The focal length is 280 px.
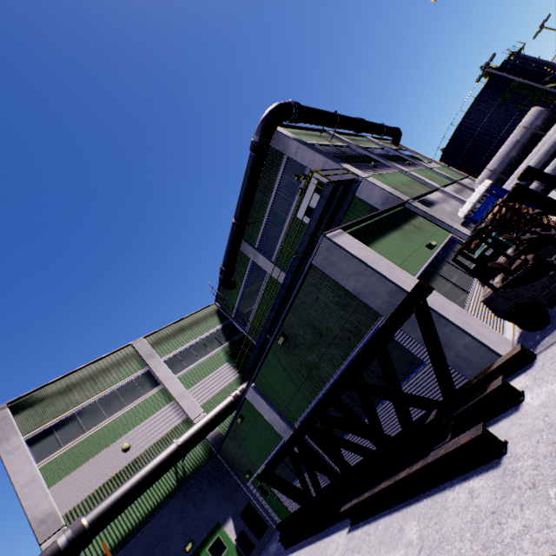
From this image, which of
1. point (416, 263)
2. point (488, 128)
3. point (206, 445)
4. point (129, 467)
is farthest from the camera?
point (488, 128)

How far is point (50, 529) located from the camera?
41.6 feet

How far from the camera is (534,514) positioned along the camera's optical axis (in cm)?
315

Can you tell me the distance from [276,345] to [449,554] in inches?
291

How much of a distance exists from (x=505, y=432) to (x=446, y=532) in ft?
5.90

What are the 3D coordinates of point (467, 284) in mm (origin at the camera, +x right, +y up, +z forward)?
(6209, -213, 9094)

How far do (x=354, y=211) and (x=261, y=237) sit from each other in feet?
24.4

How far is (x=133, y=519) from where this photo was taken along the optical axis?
13.9 m

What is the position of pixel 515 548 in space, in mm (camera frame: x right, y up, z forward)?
(2617, -2981, 3062)

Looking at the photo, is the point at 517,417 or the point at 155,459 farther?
the point at 155,459

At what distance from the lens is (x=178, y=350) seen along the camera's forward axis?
21.7 meters

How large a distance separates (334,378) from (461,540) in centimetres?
568

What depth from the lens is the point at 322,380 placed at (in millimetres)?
9750

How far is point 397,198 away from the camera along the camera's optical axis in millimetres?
13625

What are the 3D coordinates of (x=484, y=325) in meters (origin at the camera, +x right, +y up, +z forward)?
(4.95, -1.14, 6.67)

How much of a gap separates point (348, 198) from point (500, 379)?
11795 millimetres

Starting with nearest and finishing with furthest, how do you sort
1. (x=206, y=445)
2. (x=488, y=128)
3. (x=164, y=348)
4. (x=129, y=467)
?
(x=129, y=467) → (x=206, y=445) → (x=164, y=348) → (x=488, y=128)

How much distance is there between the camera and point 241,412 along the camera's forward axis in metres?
14.1

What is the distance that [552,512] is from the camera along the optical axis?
9.82 ft

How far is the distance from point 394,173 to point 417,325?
15.7 meters

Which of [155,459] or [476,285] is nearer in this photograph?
[476,285]

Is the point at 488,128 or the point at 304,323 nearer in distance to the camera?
the point at 304,323

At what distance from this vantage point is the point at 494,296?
244 inches
